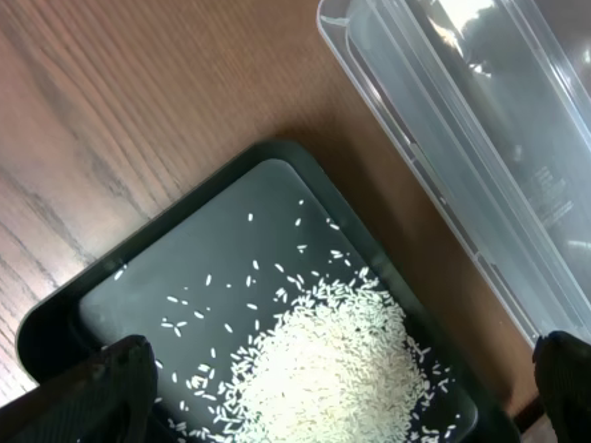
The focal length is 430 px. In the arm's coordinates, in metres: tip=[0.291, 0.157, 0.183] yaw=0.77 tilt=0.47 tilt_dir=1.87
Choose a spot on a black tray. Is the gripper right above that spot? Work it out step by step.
Black tray: at (273, 185)
Spot straight below the gripper: (273, 244)
Offset right in the image ≈ -0.001 m
Offset up in the image ≈ 0.040 m
Image right, in the arm's axes = (cos(yaw), sin(yaw)) = (cos(0.77), sin(0.77)) = (0.718, 0.696)
Image up, in the arm's axes = (-sin(yaw), cos(yaw)) = (-0.696, 0.718)
Move = offset right * image right + offset up * image up = -0.001 * (0.718, 0.696) + 0.040 * (-0.696, 0.718) = (-0.029, 0.028) m
New position = tip + move = (0.291, 0.157) + (-0.029, 0.028) = (0.262, 0.185) m
Distance to move = sqrt((-0.029)^2 + 0.028^2) = 0.040 m
Lined up (within 0.02 m)? 0.040 >= 0.02, so no
